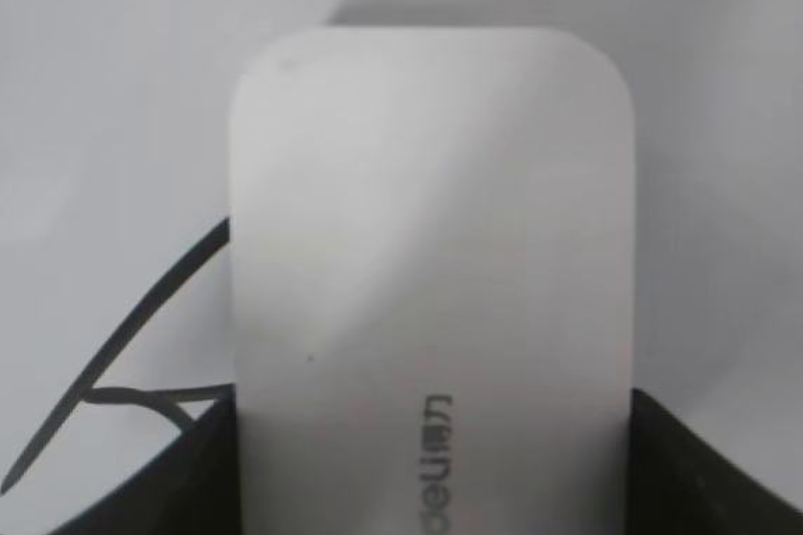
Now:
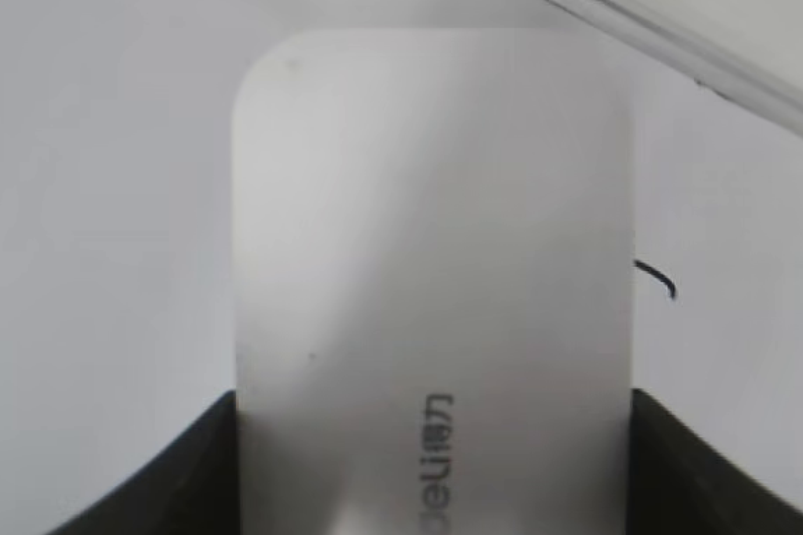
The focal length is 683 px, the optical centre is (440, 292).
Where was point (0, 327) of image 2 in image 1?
hidden
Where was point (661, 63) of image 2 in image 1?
out of view
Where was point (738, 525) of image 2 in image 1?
on the gripper
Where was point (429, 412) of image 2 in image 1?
moved
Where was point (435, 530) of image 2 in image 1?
moved
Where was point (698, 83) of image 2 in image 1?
out of view
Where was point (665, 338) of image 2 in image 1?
out of view
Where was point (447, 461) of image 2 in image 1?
moved
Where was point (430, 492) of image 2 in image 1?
moved
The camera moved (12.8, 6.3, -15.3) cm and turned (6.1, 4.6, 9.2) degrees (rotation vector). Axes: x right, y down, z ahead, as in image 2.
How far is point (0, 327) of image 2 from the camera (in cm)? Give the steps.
In image 1: hidden, so can't triangulate
Depth ≈ 29.7 cm
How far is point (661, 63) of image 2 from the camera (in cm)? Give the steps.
In image 1: out of view, so can't triangulate
Depth ≈ 31.4 cm
